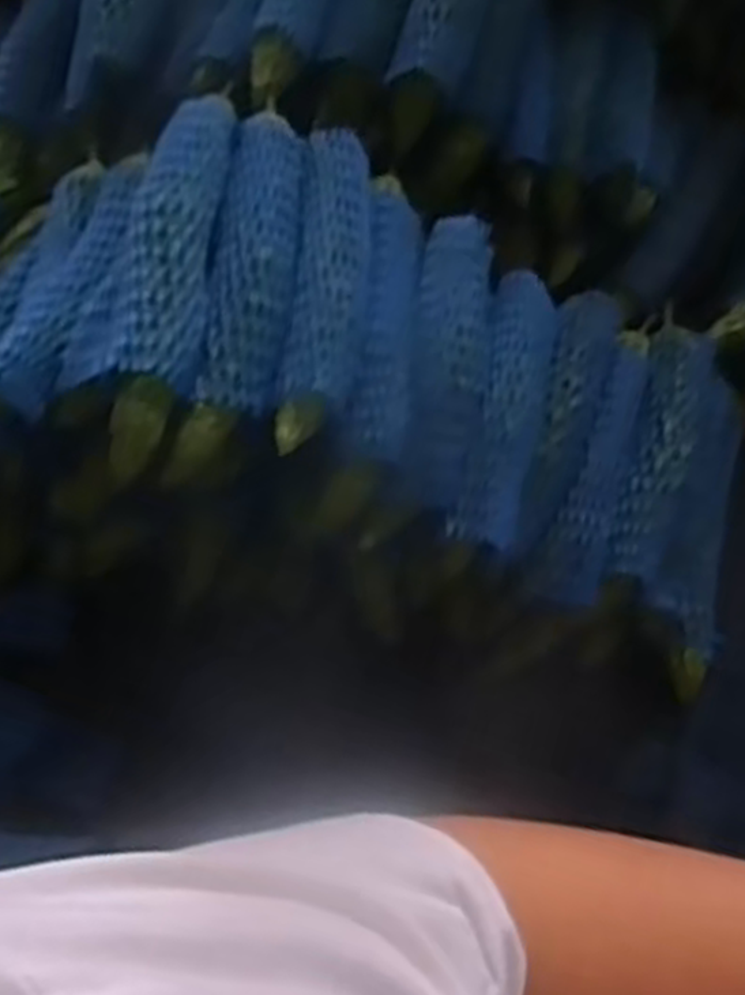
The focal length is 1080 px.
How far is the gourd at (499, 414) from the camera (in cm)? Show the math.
Edge pixels: (534, 275), (481, 547)
Actual size ≈ 19.9 cm
Size in pixels = √((534 - 481)² + (547 - 275)²) = 277 px
Distance from the camera = focal length × actual size / size in pixels = 1080 × 19.9 / 277 = 77.6 cm
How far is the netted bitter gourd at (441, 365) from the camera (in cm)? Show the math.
Edge pixels: (467, 216), (439, 513)
Actual size ≈ 21.4 cm
Size in pixels = √((467 - 439)² + (513 - 216)²) = 298 px
Distance from the camera = focal length × actual size / size in pixels = 1080 × 21.4 / 298 = 77.6 cm
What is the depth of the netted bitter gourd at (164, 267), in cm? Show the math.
Edge pixels: (191, 98), (130, 481)
Actual size ≈ 25.7 cm
Size in pixels = √((191 - 130)² + (481 - 98)²) = 388 px
Distance from the camera = focal length × actual size / size in pixels = 1080 × 25.7 / 388 = 71.5 cm
